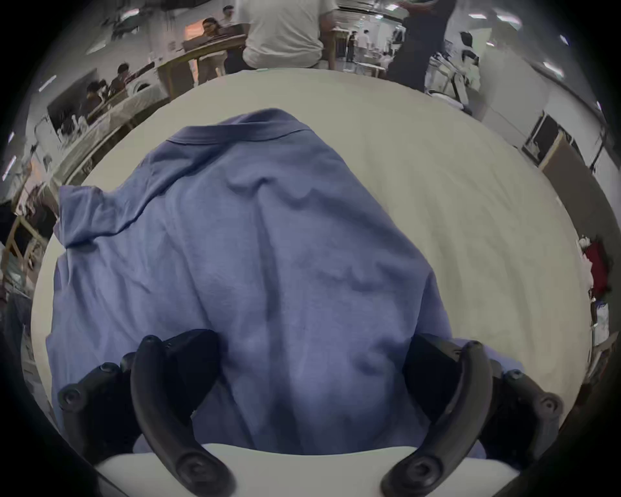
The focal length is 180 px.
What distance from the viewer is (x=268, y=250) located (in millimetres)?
140

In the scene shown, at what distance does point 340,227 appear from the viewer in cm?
14.5

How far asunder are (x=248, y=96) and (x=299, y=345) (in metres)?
0.43

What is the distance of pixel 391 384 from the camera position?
0.10 m

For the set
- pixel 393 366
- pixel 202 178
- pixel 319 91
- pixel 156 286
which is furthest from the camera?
pixel 319 91

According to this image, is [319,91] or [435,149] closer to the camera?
[435,149]

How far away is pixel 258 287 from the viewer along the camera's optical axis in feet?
0.42

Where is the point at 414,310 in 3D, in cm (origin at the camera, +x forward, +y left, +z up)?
(11.7, -7.6, -4.5)

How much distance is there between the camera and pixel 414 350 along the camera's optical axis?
10.5 centimetres

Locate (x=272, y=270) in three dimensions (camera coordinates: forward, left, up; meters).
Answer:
(0.134, 0.029, -0.016)

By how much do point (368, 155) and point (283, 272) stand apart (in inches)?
5.52

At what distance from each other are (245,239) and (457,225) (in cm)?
18.1

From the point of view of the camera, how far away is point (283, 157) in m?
0.17

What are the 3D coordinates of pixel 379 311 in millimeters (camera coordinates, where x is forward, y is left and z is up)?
(121, -49, -44)

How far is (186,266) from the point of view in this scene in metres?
0.14

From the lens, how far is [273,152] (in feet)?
0.58

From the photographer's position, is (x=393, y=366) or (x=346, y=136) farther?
(x=346, y=136)

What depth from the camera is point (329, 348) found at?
4.47 inches

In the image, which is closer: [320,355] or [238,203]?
[320,355]

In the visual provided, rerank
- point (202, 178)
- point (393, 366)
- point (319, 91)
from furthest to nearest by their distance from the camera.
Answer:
point (319, 91) → point (202, 178) → point (393, 366)

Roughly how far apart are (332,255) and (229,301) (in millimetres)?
84

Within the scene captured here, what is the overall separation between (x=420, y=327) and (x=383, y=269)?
0.06 metres

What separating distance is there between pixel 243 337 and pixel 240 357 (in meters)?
0.01
